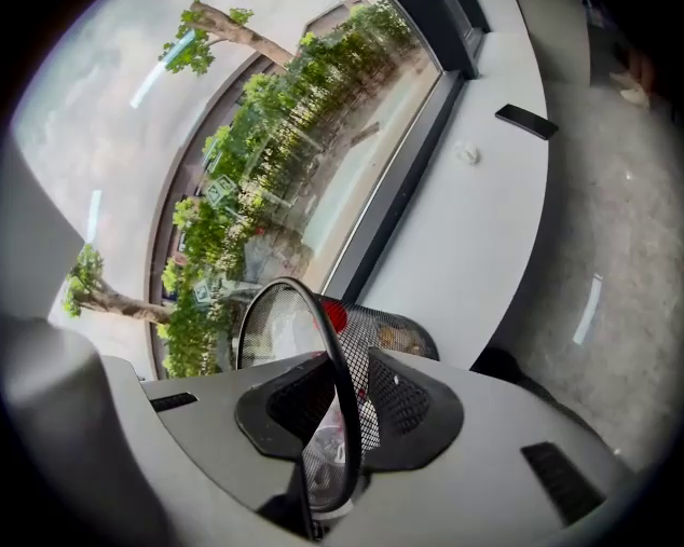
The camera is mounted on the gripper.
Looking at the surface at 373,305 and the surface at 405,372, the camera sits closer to the surface at 405,372.
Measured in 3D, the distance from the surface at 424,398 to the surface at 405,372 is 17 mm.
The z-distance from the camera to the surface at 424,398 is 52 mm.
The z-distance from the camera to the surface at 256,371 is 69 mm.
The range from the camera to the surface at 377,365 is 88 mm.
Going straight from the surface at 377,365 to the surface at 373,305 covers 257 mm.
